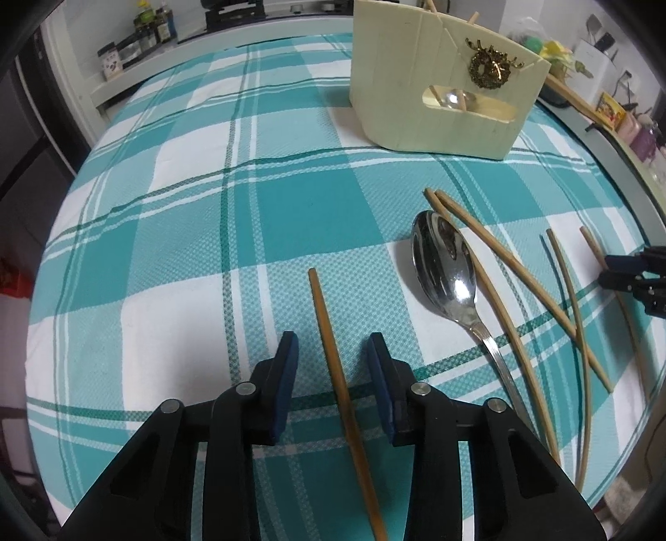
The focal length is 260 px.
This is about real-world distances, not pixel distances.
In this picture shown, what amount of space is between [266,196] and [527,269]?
192mm

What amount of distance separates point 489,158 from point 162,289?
0.959 ft

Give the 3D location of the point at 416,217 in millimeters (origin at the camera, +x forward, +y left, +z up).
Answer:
(130, -46, 31)

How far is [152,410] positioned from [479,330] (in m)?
0.19

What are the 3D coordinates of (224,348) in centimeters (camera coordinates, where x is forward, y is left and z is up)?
(12.1, 5.5, -3.8)

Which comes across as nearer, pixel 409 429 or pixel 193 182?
pixel 409 429

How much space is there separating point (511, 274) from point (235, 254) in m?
0.18

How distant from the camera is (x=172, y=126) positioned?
22.4 cm

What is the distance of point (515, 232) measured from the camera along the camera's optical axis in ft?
0.52

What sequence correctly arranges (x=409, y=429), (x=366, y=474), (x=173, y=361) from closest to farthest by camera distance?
(x=409, y=429) < (x=366, y=474) < (x=173, y=361)

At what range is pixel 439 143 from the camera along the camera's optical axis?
0.18m

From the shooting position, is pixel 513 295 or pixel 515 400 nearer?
pixel 515 400

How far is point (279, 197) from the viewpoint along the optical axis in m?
0.17

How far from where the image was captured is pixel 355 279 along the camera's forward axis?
14.0cm

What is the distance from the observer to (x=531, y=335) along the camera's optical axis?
0.401 feet

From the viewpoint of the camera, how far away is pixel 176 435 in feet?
0.17

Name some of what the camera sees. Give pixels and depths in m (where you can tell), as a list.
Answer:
- cream utensil holder [437,104]
- brown chopstick [329,341]: 0.123 m
- steel spoon [446,266]: 0.121 m

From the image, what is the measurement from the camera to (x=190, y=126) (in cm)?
21.8
